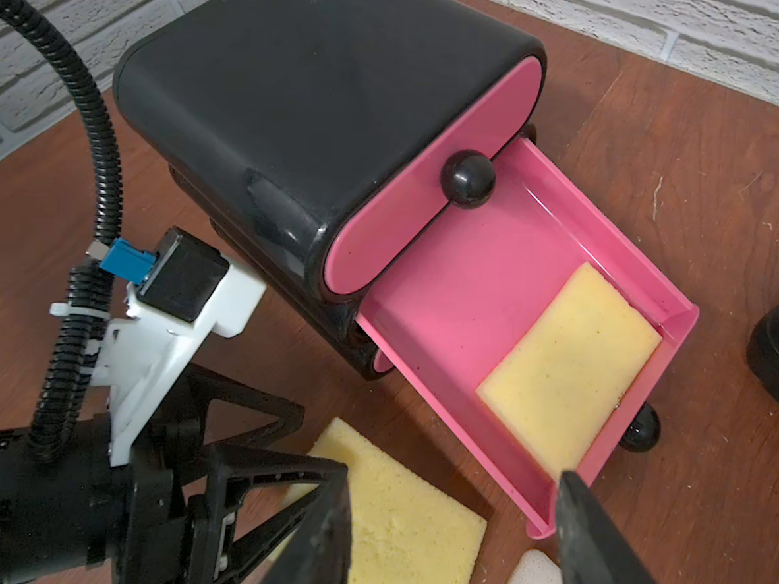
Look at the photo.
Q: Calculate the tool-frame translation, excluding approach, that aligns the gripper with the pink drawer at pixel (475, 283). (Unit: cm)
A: Go 1.1 cm right and 7.3 cm down.
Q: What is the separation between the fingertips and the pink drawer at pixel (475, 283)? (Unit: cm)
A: Approximately 21.9 cm.
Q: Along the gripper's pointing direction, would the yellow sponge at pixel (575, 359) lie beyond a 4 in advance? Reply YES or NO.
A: YES.
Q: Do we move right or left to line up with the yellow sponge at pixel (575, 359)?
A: Confirmed: right.
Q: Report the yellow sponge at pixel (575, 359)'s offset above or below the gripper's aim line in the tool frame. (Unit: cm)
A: It's 10.1 cm down.
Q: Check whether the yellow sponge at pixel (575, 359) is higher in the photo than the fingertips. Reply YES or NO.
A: YES.
